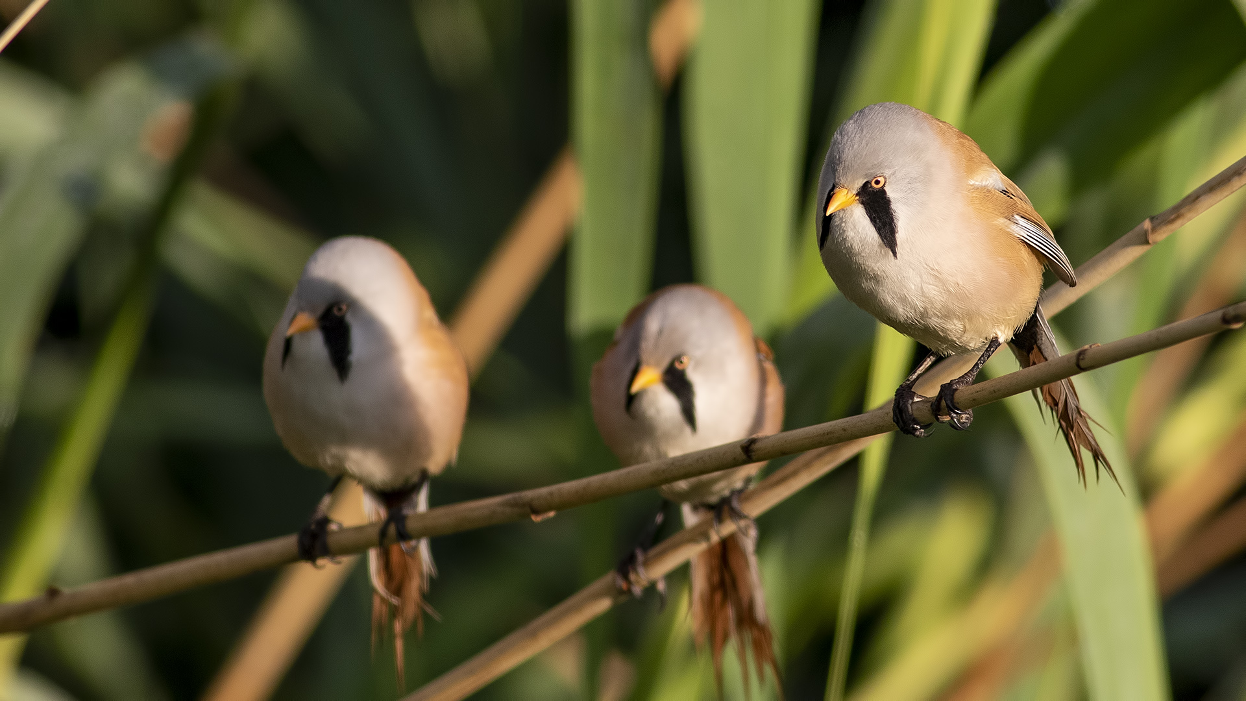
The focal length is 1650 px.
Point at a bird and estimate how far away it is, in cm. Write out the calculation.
Position in the image: (368, 408)
Edge pixels: (345, 236), (402, 685)
Span in pixels = sqrt((402 - 345)^2 + (685 - 236)^2) = 453 px
Real span: about 12.0 cm
Depth = focal length * real span / span in pixels = 1650 * 12.0 / 453 = 43.7 cm
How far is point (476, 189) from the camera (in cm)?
61.5
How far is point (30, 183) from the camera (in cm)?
44.6
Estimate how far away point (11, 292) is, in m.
0.428
